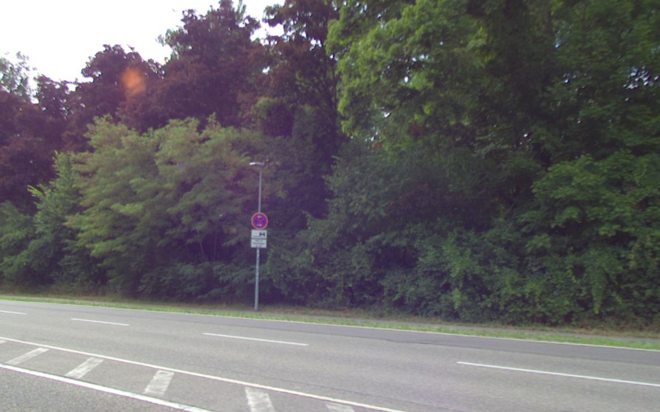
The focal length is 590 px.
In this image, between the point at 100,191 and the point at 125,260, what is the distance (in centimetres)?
404

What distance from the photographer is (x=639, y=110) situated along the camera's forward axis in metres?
17.4

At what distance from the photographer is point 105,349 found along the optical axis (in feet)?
33.6

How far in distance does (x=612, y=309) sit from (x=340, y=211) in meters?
9.43

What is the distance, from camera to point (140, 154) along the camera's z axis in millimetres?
25185

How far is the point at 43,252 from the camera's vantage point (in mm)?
34146

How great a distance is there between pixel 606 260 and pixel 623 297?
103 cm

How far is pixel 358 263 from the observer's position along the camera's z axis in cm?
2015

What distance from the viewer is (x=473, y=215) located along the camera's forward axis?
18.9 m

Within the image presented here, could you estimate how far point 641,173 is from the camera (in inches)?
647

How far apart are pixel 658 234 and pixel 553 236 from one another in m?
2.42

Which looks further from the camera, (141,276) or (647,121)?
(141,276)

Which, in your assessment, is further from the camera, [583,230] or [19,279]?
[19,279]

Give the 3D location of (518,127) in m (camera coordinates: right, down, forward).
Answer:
(6.33, -2.53, 21.21)

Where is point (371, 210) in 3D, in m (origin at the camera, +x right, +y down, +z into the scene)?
(1.32, 0.17, 19.74)

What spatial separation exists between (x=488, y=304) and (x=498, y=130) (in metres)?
9.77

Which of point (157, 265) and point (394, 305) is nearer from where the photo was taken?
point (394, 305)

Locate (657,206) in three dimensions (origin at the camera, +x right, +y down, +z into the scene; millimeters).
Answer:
(8934, 63, 17400)

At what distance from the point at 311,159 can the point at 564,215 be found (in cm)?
978

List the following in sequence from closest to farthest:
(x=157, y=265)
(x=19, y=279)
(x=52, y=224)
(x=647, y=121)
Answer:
(x=647, y=121), (x=157, y=265), (x=52, y=224), (x=19, y=279)

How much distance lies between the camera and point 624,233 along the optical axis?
16.2m

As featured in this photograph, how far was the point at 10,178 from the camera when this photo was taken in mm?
35780

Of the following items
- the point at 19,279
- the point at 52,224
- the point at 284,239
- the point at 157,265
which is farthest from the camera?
the point at 19,279
